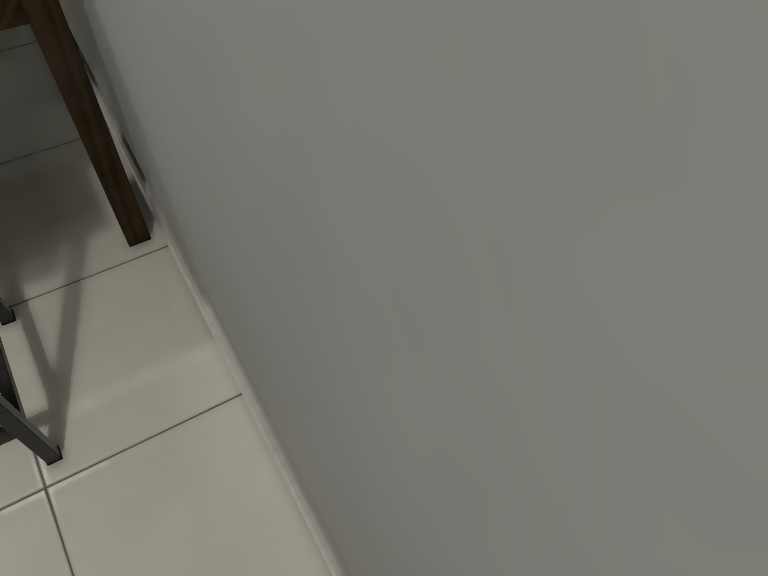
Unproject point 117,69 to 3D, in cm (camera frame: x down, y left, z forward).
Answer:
(-34.0, 41.5, 101.5)

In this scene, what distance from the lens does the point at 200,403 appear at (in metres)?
1.27

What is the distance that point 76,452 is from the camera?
1.20 meters

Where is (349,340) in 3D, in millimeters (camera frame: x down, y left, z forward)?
(33, 22, 414)

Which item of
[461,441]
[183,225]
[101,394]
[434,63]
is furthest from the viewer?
[101,394]

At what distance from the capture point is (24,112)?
64.44 inches

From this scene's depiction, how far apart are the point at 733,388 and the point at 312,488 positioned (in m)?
0.90

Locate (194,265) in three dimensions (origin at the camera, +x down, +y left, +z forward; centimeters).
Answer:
(-4.2, 35.6, 122.2)

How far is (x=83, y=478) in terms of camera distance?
46.30 inches

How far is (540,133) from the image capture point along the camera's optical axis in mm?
162

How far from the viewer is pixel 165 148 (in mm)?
875

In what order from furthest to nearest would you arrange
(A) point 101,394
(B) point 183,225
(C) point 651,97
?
(A) point 101,394 → (B) point 183,225 → (C) point 651,97

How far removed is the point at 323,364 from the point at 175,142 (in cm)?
38.9

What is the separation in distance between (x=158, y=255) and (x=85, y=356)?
0.27 meters

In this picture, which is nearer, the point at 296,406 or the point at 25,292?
the point at 296,406

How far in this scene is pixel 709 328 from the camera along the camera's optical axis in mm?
138

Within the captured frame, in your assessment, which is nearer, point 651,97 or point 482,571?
point 651,97

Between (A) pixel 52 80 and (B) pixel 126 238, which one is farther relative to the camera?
(A) pixel 52 80

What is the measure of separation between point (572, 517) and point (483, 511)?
0.297 ft

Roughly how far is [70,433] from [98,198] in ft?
1.86

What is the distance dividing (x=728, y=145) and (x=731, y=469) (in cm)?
7.7

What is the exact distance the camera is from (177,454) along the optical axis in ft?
3.97

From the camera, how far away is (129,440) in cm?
121.8
